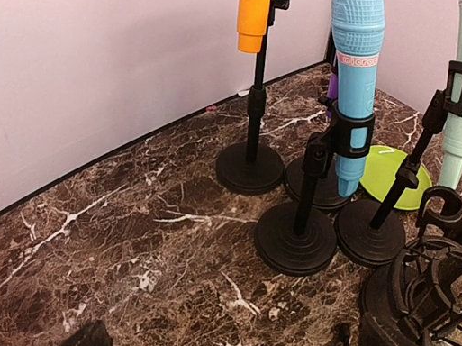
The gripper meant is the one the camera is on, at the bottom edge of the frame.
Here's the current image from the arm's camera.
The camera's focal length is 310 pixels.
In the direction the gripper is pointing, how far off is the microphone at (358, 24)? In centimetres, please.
16.3
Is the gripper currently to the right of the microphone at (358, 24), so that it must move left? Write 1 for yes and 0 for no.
0
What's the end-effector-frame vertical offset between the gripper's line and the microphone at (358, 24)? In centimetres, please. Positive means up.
11.0
